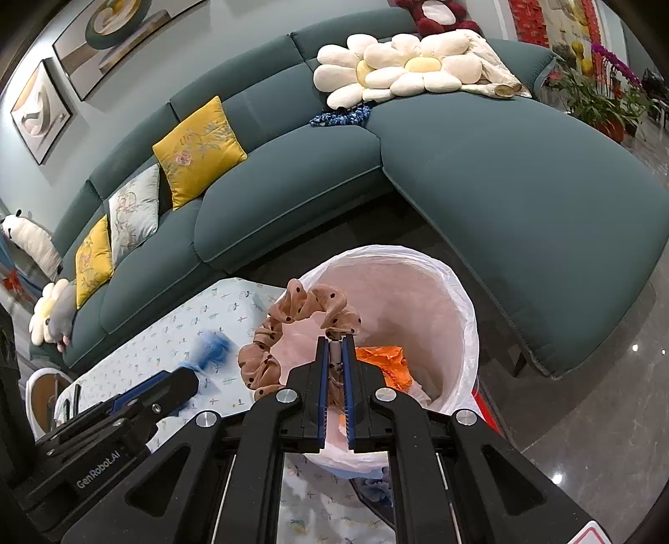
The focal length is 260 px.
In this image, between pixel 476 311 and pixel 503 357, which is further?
pixel 476 311

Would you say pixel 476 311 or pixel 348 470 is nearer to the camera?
pixel 348 470

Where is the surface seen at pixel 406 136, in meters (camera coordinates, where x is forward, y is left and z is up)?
(0.634, -0.199, 0.410)

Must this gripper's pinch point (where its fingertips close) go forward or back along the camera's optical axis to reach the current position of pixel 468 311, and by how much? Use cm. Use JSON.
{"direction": "forward", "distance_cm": 10.6}

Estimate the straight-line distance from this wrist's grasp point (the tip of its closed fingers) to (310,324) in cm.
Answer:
2.1

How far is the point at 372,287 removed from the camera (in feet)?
1.22

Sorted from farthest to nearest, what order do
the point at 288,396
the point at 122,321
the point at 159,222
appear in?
the point at 159,222, the point at 122,321, the point at 288,396

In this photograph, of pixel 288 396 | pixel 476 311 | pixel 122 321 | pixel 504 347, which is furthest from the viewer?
pixel 122 321

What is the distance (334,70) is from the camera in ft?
2.93

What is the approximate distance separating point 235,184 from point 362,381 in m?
0.92

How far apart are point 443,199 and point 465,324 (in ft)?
1.14

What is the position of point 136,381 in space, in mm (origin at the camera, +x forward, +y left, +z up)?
(398, 424, -211)

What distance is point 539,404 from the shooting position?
1.497ft

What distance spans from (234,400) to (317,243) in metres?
0.87

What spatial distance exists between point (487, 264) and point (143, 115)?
169.9 cm

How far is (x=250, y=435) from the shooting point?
0.06m

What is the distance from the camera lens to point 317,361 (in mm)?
98

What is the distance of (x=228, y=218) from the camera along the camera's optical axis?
764mm

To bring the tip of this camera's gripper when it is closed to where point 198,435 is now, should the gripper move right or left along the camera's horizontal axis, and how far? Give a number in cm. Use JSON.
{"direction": "left", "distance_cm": 4.0}

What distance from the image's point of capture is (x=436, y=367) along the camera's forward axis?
0.37 metres

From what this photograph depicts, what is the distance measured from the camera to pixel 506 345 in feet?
1.95

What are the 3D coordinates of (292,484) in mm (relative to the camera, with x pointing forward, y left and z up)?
(220, 49, -226)

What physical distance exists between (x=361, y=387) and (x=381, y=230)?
988 mm

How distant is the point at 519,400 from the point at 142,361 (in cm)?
90.3

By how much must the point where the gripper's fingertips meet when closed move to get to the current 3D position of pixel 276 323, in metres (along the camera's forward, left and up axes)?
(0.009, 0.034, 0.014)

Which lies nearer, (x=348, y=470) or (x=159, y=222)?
(x=348, y=470)

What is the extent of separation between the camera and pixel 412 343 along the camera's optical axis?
41.4 centimetres
